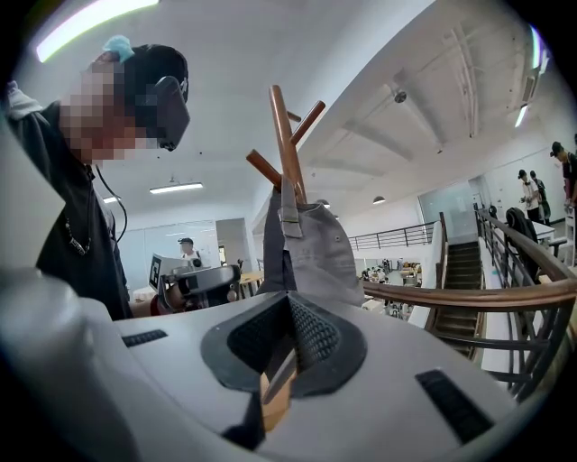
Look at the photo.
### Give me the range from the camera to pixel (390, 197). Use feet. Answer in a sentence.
Pixel (390, 197) lies at roughly 18 ft from the camera.

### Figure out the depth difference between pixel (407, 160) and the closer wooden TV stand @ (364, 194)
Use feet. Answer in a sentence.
The camera can't see the wooden TV stand from here.

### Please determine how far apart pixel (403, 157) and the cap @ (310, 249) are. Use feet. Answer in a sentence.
Going straight from pixel (403, 157) to the cap @ (310, 249) covers 20 ft.

